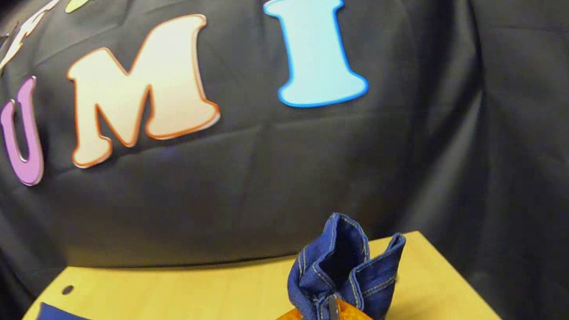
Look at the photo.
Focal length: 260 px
Query: camera to the point at (324,80) distance pls
Reply in plain English.
Result: About 16.5 in from the camera.
Query: Given 12 in, is the point at (137,174) nearer the camera than that?
Result: No
Query: Can you measure the point at (293,165) to the point at (324,80)? Reply in plain English.
Result: It comes to 7.2 in.
